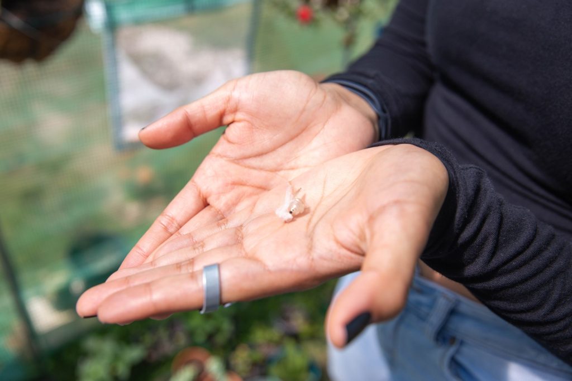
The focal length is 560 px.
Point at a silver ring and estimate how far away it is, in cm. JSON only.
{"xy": [211, 288], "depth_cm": 24.7}
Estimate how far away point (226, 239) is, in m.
0.282
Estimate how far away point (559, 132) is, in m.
0.281
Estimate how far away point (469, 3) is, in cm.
31.9
